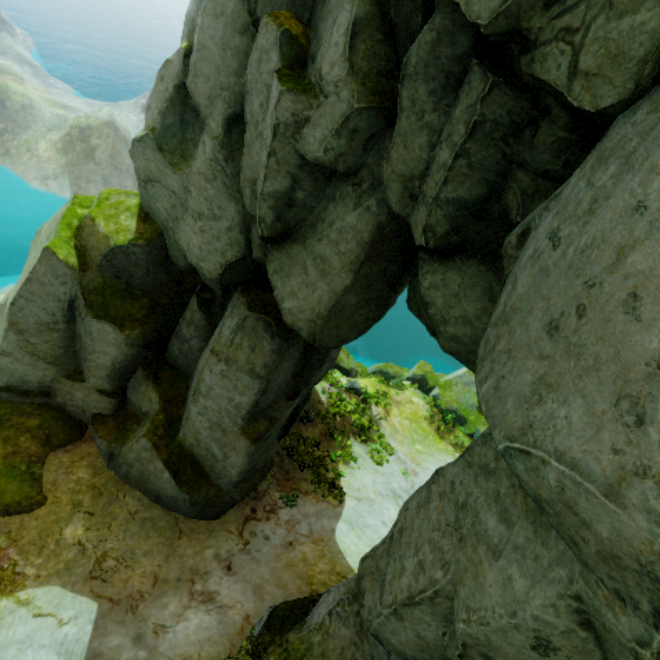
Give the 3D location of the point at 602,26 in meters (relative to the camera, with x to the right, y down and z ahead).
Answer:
(1.96, -2.18, 3.18)

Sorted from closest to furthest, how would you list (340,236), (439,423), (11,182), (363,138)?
(363,138), (340,236), (439,423), (11,182)

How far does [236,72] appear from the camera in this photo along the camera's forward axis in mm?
8003

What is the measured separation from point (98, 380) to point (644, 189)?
13.9 metres

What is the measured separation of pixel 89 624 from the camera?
10.4m

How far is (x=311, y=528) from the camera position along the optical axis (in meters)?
13.4

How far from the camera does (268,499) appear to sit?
13983 mm

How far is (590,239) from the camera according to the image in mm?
2893

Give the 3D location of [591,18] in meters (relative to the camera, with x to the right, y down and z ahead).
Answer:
(1.93, -2.30, 3.26)

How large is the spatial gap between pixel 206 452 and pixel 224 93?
9.13m

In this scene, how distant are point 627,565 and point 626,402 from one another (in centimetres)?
88

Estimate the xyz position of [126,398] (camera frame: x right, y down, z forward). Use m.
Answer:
(-6.38, 2.13, 13.72)

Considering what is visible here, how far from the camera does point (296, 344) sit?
36.0ft

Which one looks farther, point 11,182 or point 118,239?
point 11,182

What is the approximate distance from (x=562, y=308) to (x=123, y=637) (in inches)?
475

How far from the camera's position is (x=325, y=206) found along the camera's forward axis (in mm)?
7566

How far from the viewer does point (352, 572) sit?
12.1 meters

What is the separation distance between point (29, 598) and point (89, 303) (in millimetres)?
7203

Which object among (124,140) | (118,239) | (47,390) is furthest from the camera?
(124,140)

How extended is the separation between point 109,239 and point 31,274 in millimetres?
2159

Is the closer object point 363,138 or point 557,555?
point 557,555

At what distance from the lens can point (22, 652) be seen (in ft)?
31.9

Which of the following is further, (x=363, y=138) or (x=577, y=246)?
(x=363, y=138)
